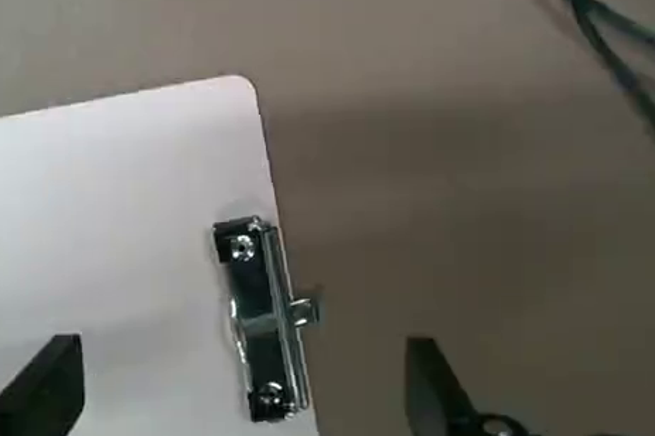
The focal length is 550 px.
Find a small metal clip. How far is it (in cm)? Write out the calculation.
Pixel: (266, 314)
Edge pixels: (255, 217), (295, 412)
Apparent size = sqrt((295 - 255)^2 + (412 - 217)^2) = 199 px
True size ≈ 9.5 cm
Distance from the camera = focal length * true size / apparent size = 550 * 9.5 / 199 = 26.3 cm
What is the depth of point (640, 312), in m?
0.274
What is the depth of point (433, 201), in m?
0.254
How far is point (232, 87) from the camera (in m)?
0.237
